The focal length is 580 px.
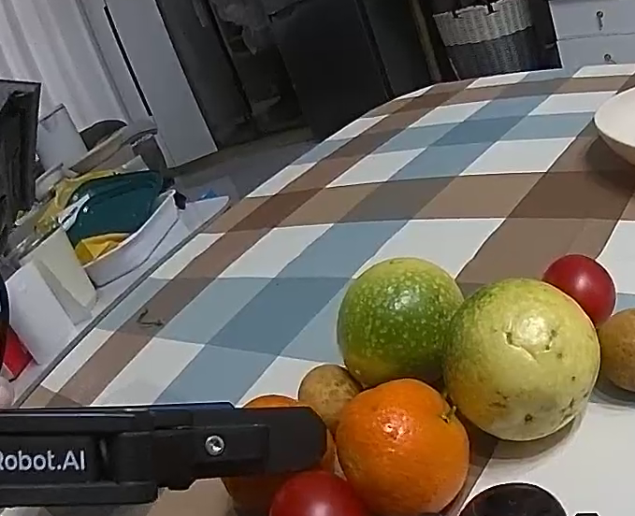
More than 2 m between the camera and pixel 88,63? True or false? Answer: true
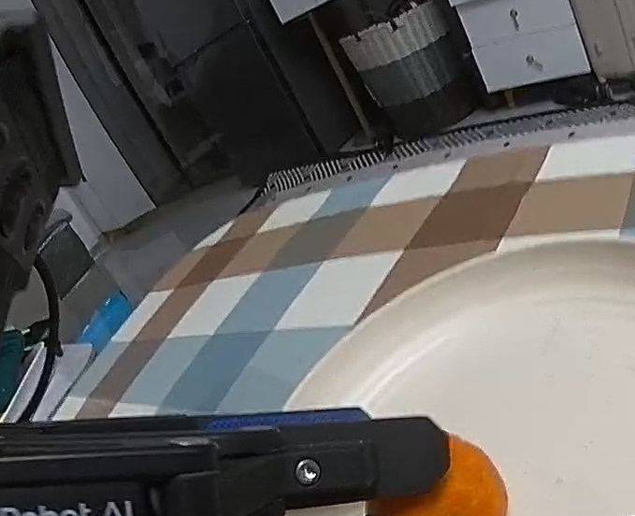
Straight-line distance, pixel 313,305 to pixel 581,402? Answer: 0.19 m
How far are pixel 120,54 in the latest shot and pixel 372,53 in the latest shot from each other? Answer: 1.36 m
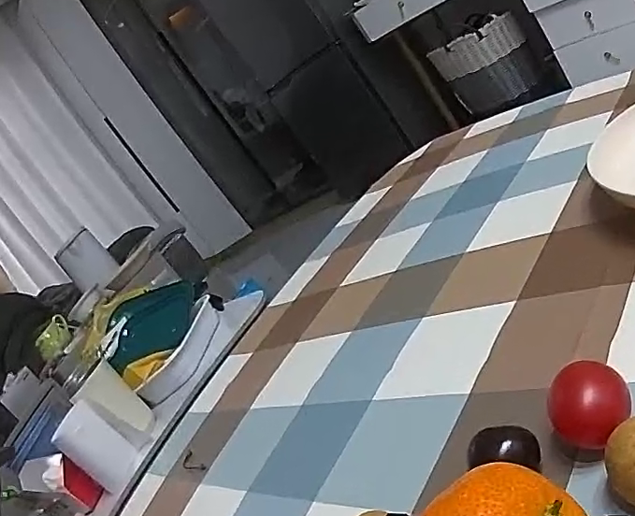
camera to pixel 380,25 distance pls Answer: 2.02 m
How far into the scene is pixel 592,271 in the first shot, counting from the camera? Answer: 0.19 m
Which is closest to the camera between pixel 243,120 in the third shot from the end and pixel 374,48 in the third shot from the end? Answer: pixel 374,48 in the third shot from the end
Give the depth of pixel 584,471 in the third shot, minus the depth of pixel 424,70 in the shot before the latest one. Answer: -1.64 m
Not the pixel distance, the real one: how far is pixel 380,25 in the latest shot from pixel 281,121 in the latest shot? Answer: 0.82 m
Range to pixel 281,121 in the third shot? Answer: 2.71 m
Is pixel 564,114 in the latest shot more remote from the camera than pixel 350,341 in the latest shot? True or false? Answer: true
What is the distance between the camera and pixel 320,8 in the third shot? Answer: 2.12 m
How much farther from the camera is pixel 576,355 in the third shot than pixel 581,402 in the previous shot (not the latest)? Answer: 0.04 m
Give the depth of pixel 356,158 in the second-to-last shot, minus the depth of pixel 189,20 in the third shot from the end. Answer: -0.76 m
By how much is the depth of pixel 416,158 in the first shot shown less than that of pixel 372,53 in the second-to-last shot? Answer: 1.36 m
